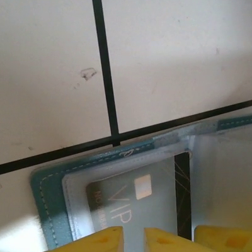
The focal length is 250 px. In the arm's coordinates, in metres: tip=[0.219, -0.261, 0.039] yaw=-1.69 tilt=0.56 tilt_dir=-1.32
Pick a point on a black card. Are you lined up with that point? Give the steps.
Black card: pixel (125, 200)
Going straight down, the gripper lands at: (104, 208)
Error right in the picture: about 0.011 m
Error up in the picture: about 0.002 m
Picture right, in the arm's axes = (cos(yaw), sin(yaw)) = (cos(-1.69), sin(-1.69)) = (-0.119, -0.993)
Picture up, in the arm's axes = (-sin(yaw), cos(yaw)) = (0.993, -0.119)
Move = error right * picture right + error up * picture up = 0.011 * (-0.119, -0.993) + 0.002 * (0.993, -0.119) = (0.001, -0.011) m
New position = tip + move = (0.219, -0.261) + (0.001, -0.011) = (0.220, -0.272) m
Distance to move = sqrt(0.001^2 + (-0.011)^2) = 0.011 m
Lined up (within 0.02 m)? 0.011 < 0.02, so yes
